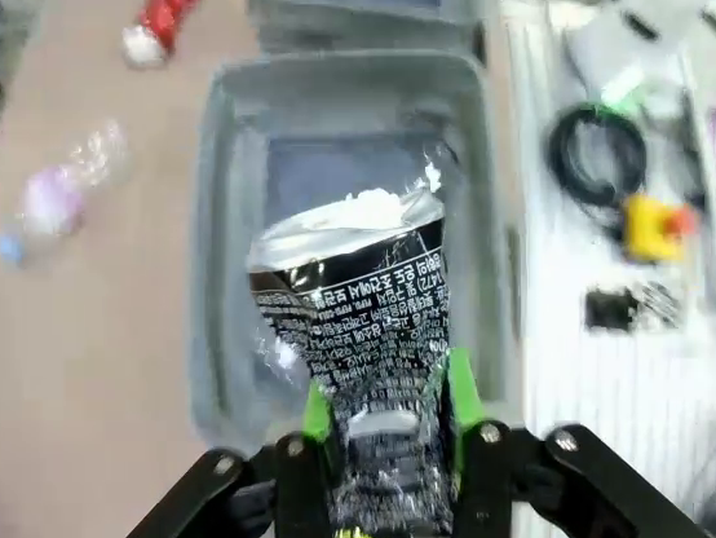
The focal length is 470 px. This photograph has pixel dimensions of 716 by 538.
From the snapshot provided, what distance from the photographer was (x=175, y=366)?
0.388 m

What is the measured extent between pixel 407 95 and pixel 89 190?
0.325 m

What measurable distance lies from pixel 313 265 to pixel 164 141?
39.1 cm

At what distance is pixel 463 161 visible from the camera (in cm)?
39.5

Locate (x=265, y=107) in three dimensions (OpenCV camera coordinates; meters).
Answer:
(-0.086, -0.147, 0.408)

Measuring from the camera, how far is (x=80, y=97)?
0.438 m

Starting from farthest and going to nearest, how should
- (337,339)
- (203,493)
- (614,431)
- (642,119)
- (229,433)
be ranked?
(642,119) → (614,431) → (229,433) → (337,339) → (203,493)

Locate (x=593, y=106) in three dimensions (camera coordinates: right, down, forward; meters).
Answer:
(0.337, -0.233, 0.586)

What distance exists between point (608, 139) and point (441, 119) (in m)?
0.348

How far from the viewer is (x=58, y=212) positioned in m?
0.378

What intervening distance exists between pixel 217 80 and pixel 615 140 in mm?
546

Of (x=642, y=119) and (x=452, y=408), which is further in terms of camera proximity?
(x=642, y=119)

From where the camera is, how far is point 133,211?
41.5 cm

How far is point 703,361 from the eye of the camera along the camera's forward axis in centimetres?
54.5

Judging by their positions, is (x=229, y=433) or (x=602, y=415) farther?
(x=602, y=415)

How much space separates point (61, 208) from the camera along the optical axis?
0.378m

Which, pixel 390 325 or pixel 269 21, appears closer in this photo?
pixel 390 325

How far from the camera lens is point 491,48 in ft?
1.555

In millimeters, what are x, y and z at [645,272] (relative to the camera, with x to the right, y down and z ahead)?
(402, 6, 571)

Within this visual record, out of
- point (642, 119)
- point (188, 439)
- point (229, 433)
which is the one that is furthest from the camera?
point (642, 119)

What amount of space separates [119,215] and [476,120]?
33.8cm

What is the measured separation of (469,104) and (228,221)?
0.740 ft

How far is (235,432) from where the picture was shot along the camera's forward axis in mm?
327
